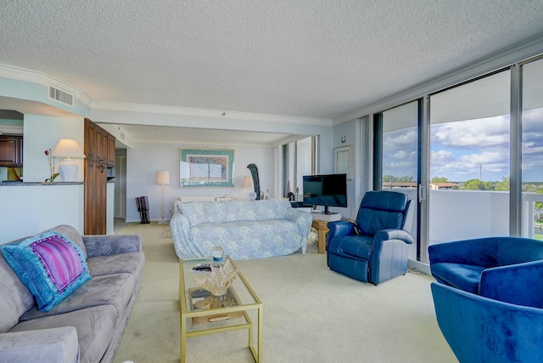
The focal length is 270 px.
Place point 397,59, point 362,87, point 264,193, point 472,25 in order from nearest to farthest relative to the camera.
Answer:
point 472,25 → point 397,59 → point 362,87 → point 264,193

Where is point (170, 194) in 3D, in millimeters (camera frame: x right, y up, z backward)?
(-3065, -385, -8297)

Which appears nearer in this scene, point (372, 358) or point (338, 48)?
point (372, 358)

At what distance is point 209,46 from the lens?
258 centimetres

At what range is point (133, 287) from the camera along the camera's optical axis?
2193mm

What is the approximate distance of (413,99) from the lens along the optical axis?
3.84 meters

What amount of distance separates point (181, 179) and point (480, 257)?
7493mm

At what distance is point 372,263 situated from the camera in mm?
3062

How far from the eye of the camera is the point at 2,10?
2.05 metres

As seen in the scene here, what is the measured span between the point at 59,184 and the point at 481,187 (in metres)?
4.87

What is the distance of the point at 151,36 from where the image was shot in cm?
240

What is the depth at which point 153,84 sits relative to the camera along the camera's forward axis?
360 centimetres

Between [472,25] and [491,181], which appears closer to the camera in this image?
[472,25]

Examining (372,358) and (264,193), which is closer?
(372,358)

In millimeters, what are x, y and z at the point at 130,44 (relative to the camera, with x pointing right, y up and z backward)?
(-1313, 1269, -2551)

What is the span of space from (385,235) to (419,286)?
0.71m

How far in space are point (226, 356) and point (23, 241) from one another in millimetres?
1459

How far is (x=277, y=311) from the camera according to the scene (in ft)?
7.98

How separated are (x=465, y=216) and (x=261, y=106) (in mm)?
3387

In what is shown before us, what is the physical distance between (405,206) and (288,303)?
6.10 feet

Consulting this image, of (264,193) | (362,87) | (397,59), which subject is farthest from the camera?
(264,193)

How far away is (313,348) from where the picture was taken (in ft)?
6.22

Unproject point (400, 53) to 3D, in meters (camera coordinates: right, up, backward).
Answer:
(1.29, 1.27, -2.73)
